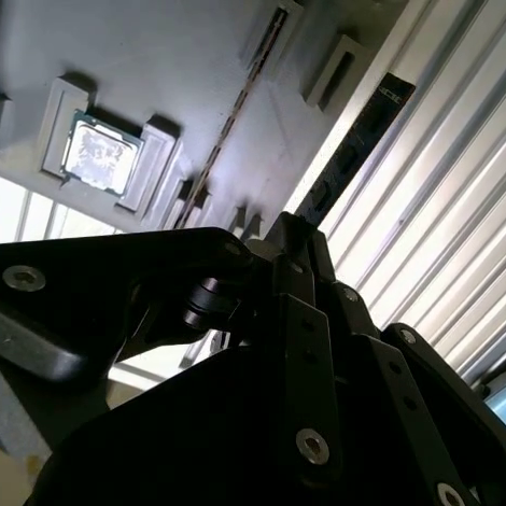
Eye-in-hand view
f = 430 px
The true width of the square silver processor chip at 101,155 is 3.6cm.
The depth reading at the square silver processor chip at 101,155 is 22.7cm.
